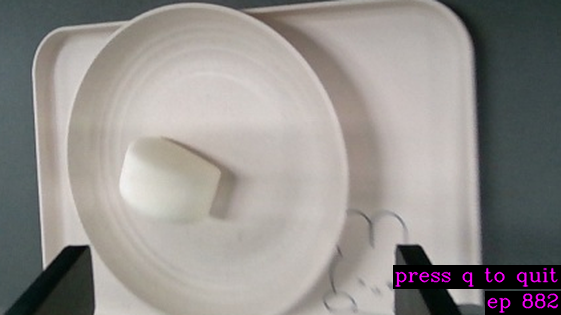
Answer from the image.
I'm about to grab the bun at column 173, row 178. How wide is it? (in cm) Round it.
About 6 cm across.
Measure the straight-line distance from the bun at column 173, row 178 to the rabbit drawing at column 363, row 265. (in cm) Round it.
That's roughly 13 cm.
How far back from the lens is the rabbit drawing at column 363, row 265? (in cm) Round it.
That's 29 cm.
